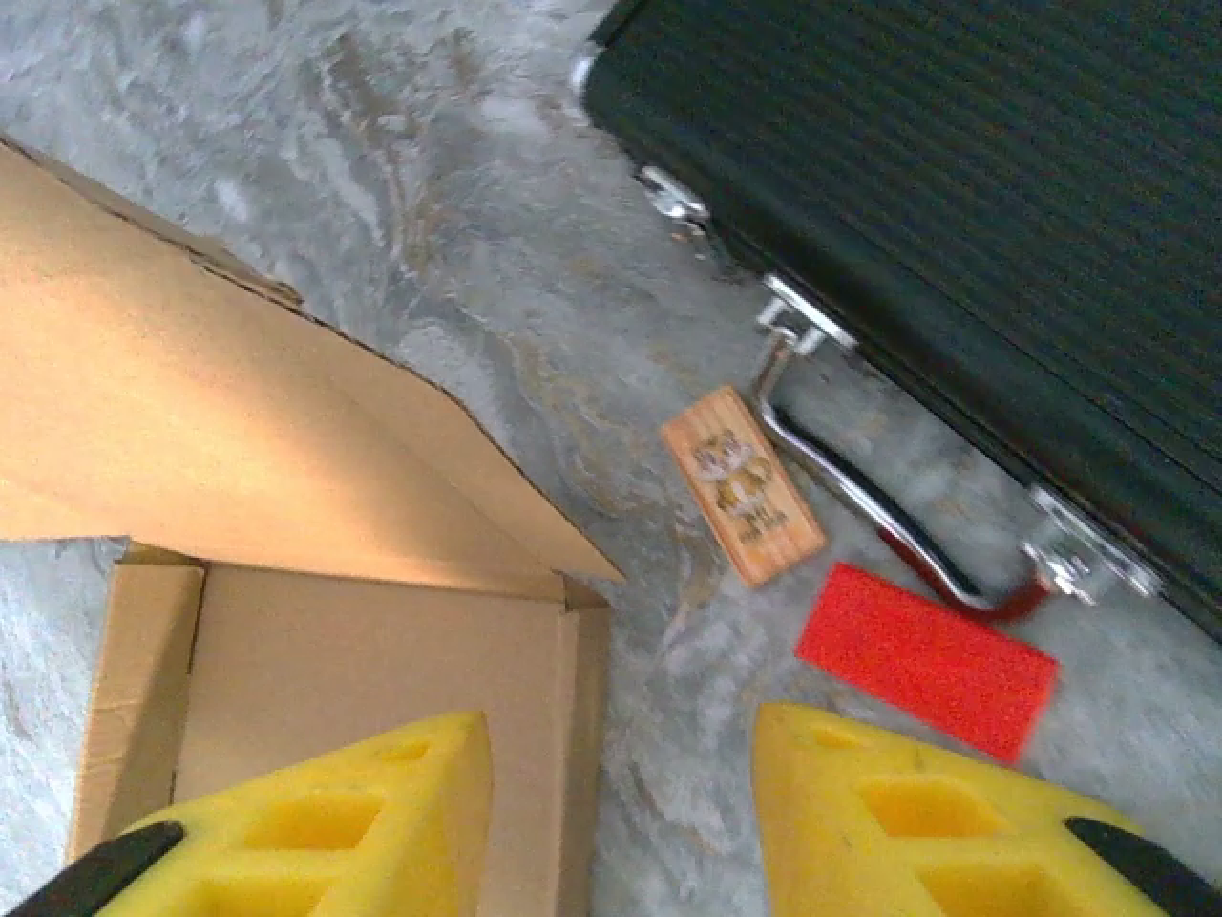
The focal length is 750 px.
If a laser dot intended for the wooden tag @ column 743, row 486 fell on the red block @ column 927, row 660, would the dot be off to the left or right of where it should be?
=> right
If the wooden tag @ column 743, row 486 were nudged slightly rightward in the image, would it get farther sideways from the red block @ column 927, row 660?
=> no
